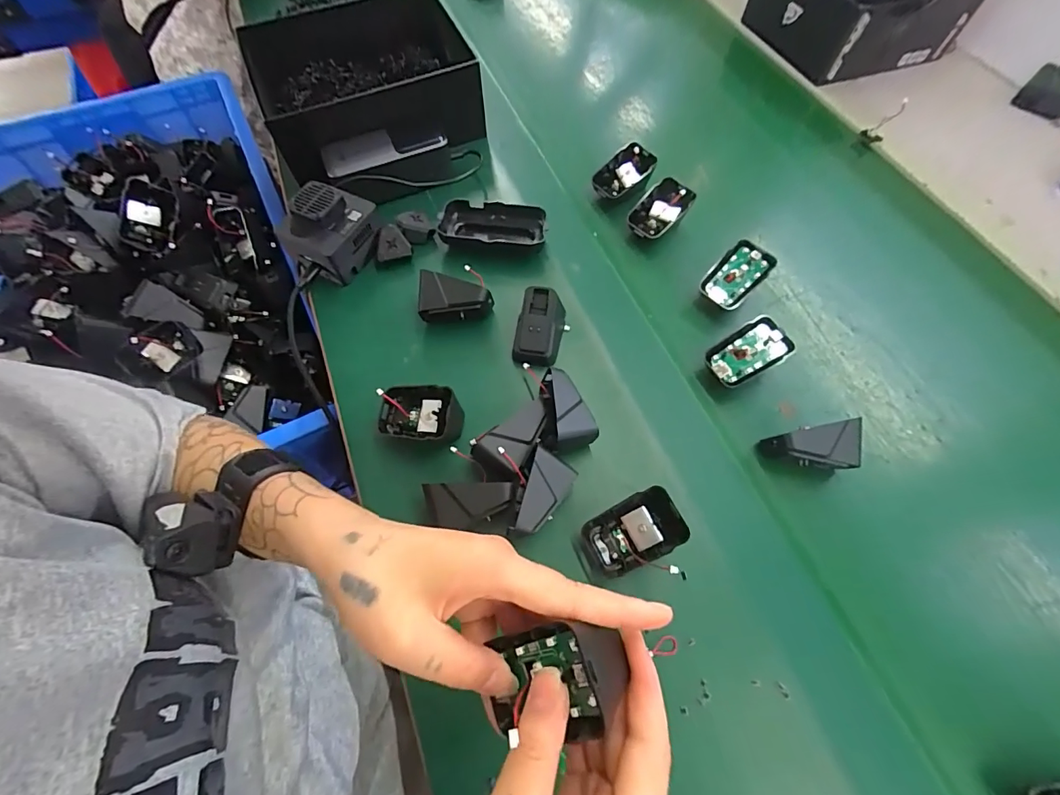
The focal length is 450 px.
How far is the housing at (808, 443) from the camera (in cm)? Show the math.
Edges: (757, 450), (862, 430)
True span ~ 8.7 cm
Span in the image = sqrt((862 - 757)**2 + (450 - 430)**2) = 107 px
Depth = focal length * true span / span in the image = 450 * 8.7 / 107 = 36.6 cm
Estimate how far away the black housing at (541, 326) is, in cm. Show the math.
Edges: (548, 287), (532, 366)
True span ~ 7.4 cm
Span in the image = sqrt((548 - 532)**2 + (366 - 287)**2) = 81 px
Depth = focal length * true span / span in the image = 450 * 7.4 / 81 = 41.1 cm
